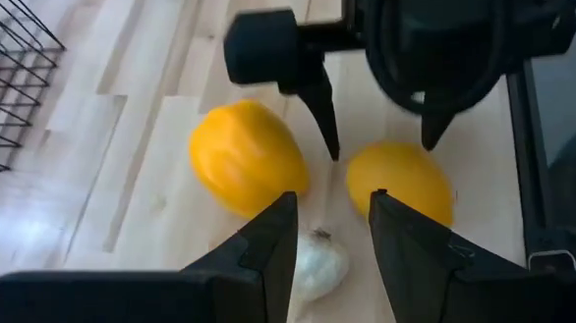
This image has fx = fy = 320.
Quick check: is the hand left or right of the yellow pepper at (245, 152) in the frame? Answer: right
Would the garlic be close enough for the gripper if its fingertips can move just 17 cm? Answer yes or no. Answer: yes
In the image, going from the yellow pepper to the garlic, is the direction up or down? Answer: down
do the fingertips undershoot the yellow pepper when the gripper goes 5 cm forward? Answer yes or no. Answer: yes
